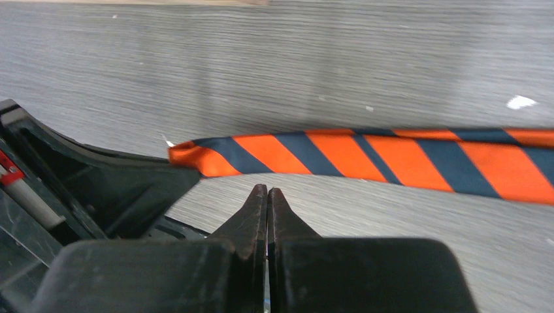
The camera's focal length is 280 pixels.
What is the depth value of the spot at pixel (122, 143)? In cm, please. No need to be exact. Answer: About 32 cm.
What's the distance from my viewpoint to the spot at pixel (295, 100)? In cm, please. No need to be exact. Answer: About 22 cm.
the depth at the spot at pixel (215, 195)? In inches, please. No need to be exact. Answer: About 11 in.
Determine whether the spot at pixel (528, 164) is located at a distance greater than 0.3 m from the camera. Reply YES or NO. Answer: NO.
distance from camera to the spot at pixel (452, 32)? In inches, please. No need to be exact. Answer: About 6 in.
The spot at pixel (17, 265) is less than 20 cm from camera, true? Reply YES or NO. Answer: YES.
